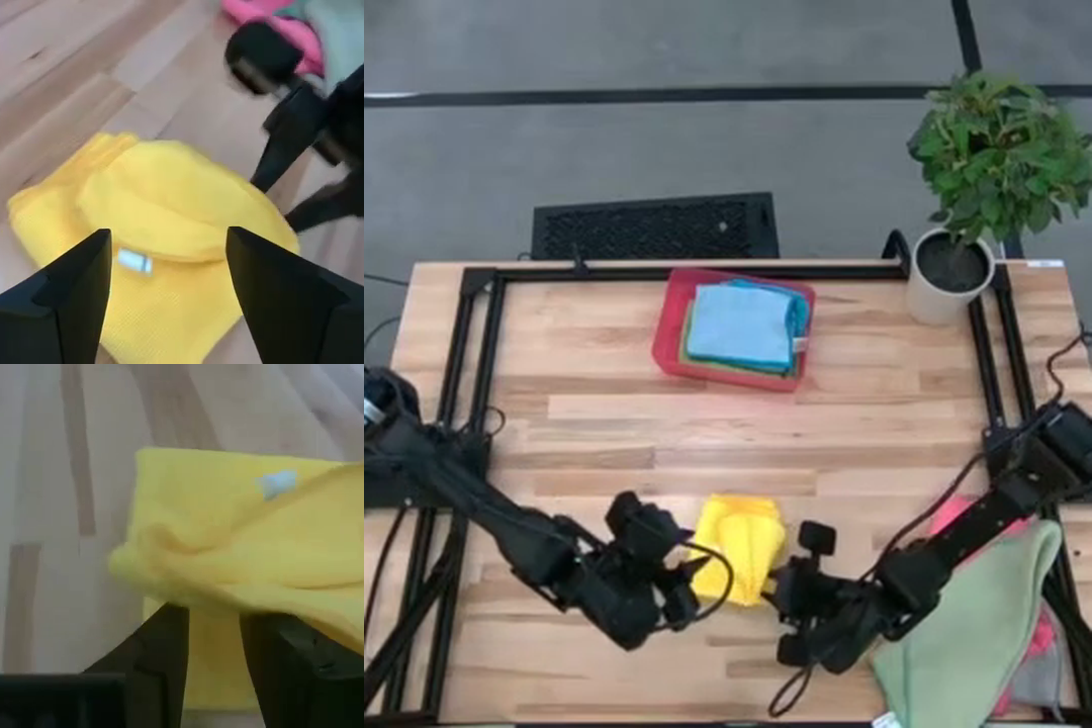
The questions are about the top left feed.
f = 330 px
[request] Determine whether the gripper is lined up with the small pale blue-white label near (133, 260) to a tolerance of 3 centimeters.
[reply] no
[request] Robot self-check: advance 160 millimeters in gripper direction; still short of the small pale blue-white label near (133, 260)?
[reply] no
